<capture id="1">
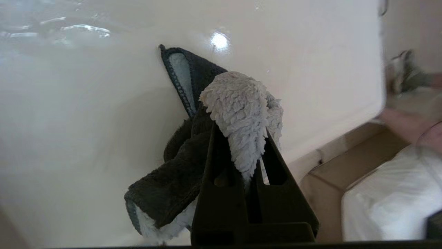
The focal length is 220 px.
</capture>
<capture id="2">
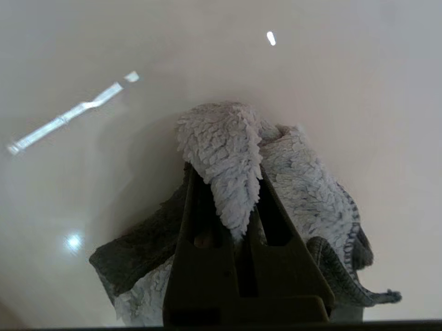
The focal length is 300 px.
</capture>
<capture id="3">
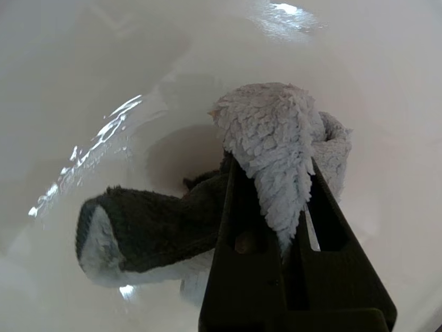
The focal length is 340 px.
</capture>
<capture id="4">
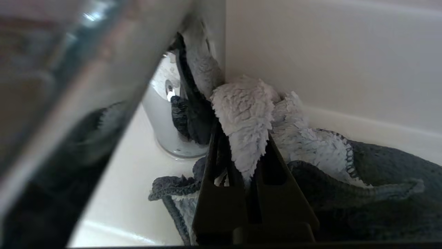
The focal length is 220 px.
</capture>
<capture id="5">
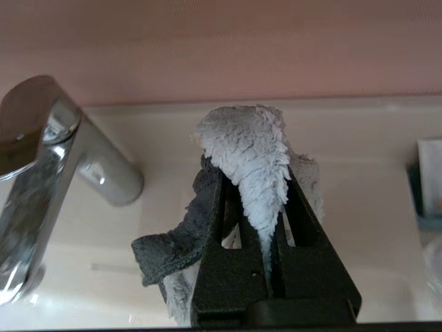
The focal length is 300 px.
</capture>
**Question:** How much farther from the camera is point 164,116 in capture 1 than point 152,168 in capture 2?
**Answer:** 1.4 in

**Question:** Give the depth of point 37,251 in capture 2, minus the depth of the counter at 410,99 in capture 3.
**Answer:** -2.4 in

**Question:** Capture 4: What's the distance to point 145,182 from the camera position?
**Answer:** 6.5 in

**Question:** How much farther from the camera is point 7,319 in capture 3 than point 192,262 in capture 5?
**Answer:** 4.0 in

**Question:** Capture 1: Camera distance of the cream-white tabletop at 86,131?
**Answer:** 6.2 in

